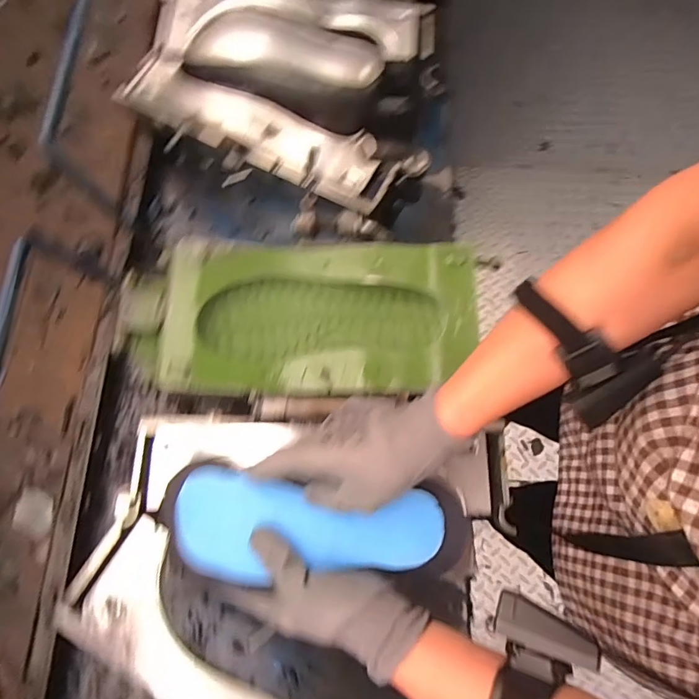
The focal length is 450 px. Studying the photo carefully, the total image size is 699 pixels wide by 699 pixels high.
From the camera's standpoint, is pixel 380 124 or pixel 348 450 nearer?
pixel 348 450

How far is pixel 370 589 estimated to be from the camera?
385 mm

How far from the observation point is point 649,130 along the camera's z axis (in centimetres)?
159.9

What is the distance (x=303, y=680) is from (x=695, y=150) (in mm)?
1962

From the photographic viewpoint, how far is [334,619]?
0.359 m

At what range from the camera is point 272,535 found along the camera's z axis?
0.391 metres

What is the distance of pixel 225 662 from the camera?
536 millimetres

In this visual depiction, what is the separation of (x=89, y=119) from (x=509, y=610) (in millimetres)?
924

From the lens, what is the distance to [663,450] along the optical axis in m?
0.349

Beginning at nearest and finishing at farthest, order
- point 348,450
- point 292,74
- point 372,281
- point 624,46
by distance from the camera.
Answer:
point 348,450 → point 372,281 → point 292,74 → point 624,46

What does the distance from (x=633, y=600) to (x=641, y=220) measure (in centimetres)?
36.6

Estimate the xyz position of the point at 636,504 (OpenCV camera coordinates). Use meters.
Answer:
(0.242, 0.131, 0.383)

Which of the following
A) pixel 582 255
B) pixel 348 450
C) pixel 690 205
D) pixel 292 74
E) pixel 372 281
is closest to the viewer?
pixel 690 205

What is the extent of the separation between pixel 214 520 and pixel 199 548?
0.087ft

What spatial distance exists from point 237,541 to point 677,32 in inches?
90.33

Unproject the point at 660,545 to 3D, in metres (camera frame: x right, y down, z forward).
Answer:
(0.235, 0.148, 0.343)

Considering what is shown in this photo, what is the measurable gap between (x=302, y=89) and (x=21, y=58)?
0.694 m

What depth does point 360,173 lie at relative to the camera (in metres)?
0.562

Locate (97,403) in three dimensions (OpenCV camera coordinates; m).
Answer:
(-0.335, 0.071, 0.604)

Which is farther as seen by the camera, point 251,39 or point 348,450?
point 251,39

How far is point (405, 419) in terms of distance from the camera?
0.378 meters

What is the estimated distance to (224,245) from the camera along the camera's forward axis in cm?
51.3
